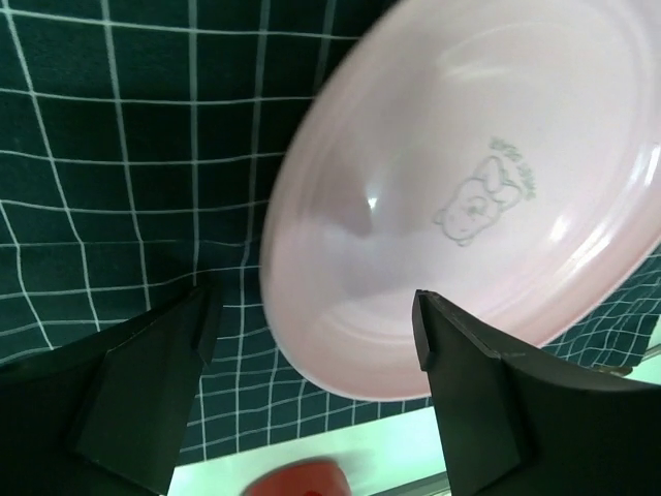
(1) How distant is pixel (506,130) from the pink plate at (465,195)?
Solution: 2.9 cm
(2) Is pixel (506,130) located more distant from the camera compared to pixel (89,470)?
Solution: yes
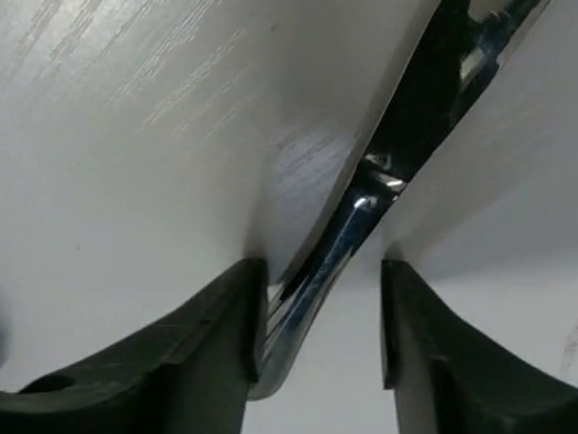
(3) How distant is the thin metal utensil at (494,2) from pixel (409,77)?
Solution: 2.0 cm
(4) Is pixel (185,182) located more distant from the camera compared to pixel (374,380)?
Solution: no
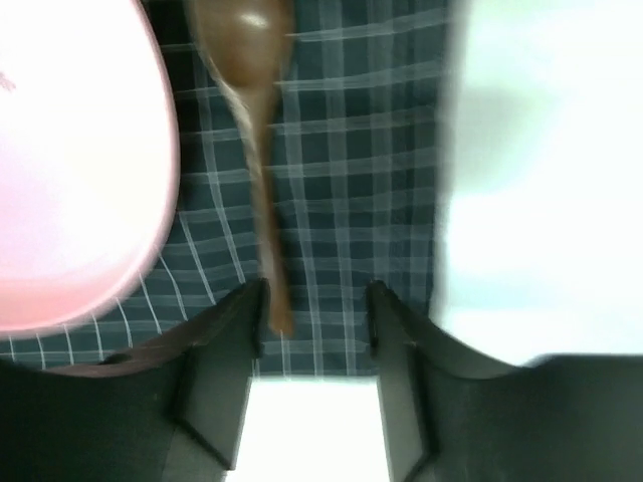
(5) How distant is pixel (97,65) from the brown spoon at (256,151)?
Solution: 6.7 cm
(6) Is pixel (27,336) located more distant from the camera compared to pixel (97,65)?
Solution: yes
